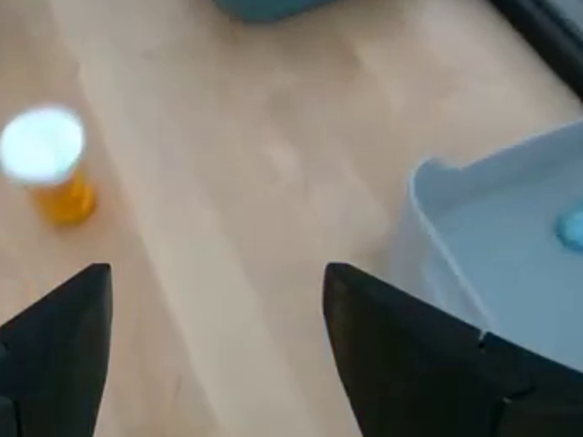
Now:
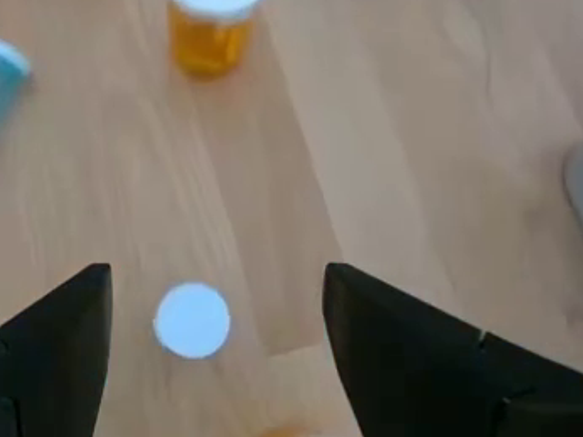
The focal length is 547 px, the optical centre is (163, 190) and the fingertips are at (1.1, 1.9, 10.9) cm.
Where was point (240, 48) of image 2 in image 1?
[95, 197]
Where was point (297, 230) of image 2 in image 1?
[152, 348]
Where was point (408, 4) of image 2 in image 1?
[232, 140]
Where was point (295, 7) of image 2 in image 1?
[139, 157]
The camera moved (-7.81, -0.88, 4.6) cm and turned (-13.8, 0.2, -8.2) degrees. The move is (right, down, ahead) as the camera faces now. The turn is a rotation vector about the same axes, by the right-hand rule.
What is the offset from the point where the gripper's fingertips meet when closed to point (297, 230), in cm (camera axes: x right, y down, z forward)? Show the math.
Same point in image 1: (152, 348)
Lens distortion: small
Corrected for the turn = (152, 348) rotated by (13.8, -0.2, 8.2) degrees = (138, 209)
Parallax in x = 138 - 297 = -159 px
Pixels from centre = 138 - 163 = -25 px
Depth = (focal length × move right - pixels from centre × move ahead) / parallax = (547 × (-7.81) - (-25) × 4.6) / (-159) = (-4272.07 - (-115)) / (-159) = -4157.07 / (-159) = 26.1 cm
Right of the camera = (x - centre x) × depth / focal length = (297 - 163) × 26.1 / 547 = 6.4 cm
Down from the camera = (y - centre y) × depth / focal length = (230 - 190) × 26.1 / 547 = 1.9 cm
Offset = (right, down, depth) - fingertips = (6.4, 1.9, 26.1) - (1.1, 1.9, 10.9) = (5.3, 0.0, 15.2) cm
Between the fingers? no
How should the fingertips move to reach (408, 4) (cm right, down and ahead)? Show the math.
Same point in image 1: (232, 140)
Lens distortion: small
Corrected for the turn = (232, 140) rotated by (13.8, -0.2, 8.2) degrees = (250, 13)
Parallax in x = 250 - 408 = -158 px
Pixels from centre = 250 - 163 = 87 px
Depth = (focal length × move right - pixels from centre × move ahead) / parallax = (547 × (-7.81) - 87 × 4.6) / (-158) = (-4272.07 - 400.2) / (-158) = -4672.27 / (-158) = 29.6 cm
Right of the camera = (x - centre x) × depth / focal length = (408 - 163) × 29.6 / 547 = 13.3 cm
Down from the camera = (y - centre y) × depth / focal length = (4 - 190) × 29.6 / 547 = -10.1 cm
Offset = (right, down, depth) - fingertips = (13.3, -10.1, 29.6) - (1.1, 1.9, 10.9) = (12.2, -12.0, 18.7) cm
Between the fingers? no
